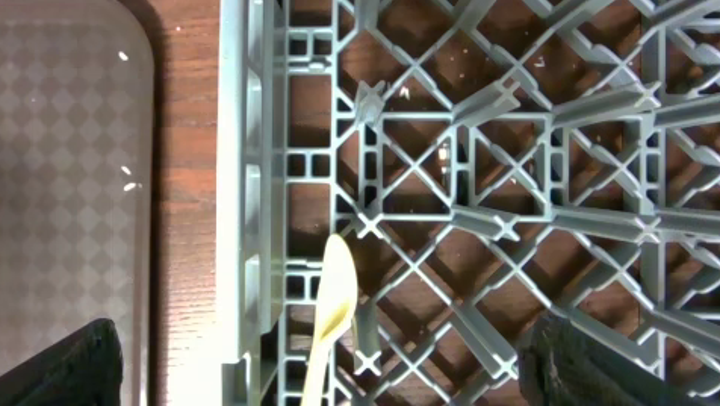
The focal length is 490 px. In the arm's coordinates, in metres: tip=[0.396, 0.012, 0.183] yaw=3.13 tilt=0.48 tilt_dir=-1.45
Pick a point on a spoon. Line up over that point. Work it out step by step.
Spoon: at (338, 281)
Spot straight below the gripper: (336, 261)
Gap right in the picture ≈ 0.000 m
Gap up in the picture ≈ -0.010 m
Picture right, in the arm's axes = (cos(yaw), sin(yaw)) = (cos(3.13), sin(3.13)) = (-1.000, 0.012)
Picture up, in the arm's axes = (-sin(yaw), cos(yaw)) = (-0.012, -1.000)
Move = gap right * picture right + gap up * picture up = 0.000 * (-1.000, 0.012) + (-0.010) * (-0.012, -1.000) = (0.000, 0.010) m
Target = tip + move = (0.396, 0.012) + (0.000, 0.010) = (0.396, 0.022) m
Distance to move = sqrt(0.000^2 + 0.010^2) = 0.010 m
Lined up before moving (within 0.02 m)? 0.010 < 0.02, so yes
